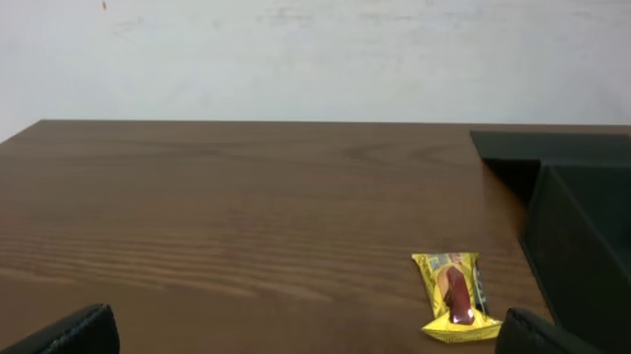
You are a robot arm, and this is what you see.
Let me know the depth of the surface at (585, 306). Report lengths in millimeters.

261 millimeters

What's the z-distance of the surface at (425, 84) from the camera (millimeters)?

627 millimeters

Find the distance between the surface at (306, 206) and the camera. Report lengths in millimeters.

434 millimeters

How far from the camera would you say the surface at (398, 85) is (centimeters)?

63.2 centimeters

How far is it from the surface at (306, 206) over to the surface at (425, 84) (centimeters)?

31.1 centimeters

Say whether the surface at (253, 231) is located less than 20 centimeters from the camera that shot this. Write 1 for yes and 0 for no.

0

